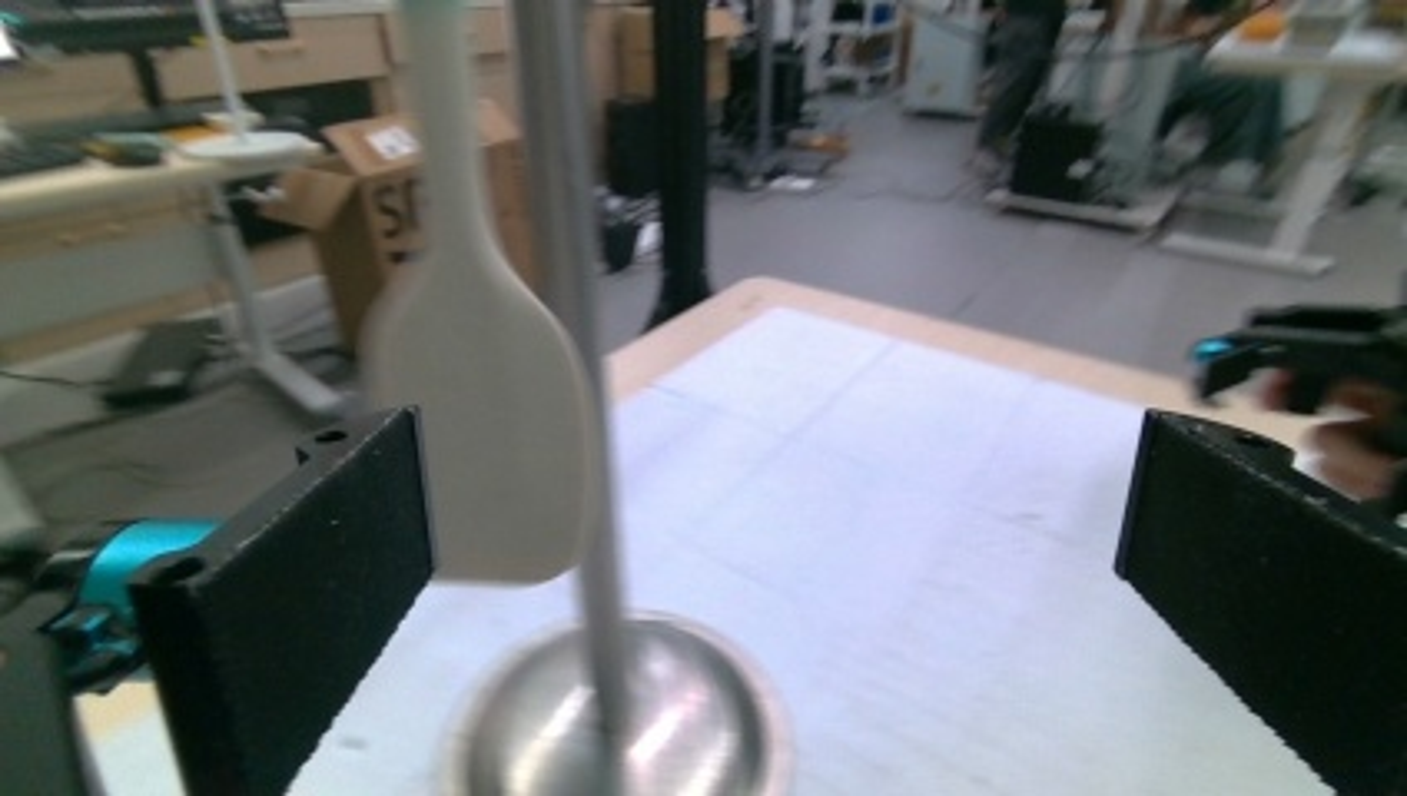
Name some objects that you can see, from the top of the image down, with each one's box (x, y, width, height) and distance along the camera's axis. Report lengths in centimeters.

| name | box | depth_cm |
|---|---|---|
| metal pole | [511, 0, 119, 736] | 18.4 |
| metal pole | [647, 0, 63, 328] | 138.9 |
| metal pole | [753, 0, 20, 179] | 375.9 |
| white desk | [1161, 30, 246, 245] | 233.3 |
| cardboard box | [262, 100, 279, 248] | 164.8 |
| white desk | [0, 143, 345, 272] | 114.7 |
| white desk | [96, 282, 1231, 514] | 44.0 |
| metal bowl | [441, 617, 352, 179] | 31.8 |

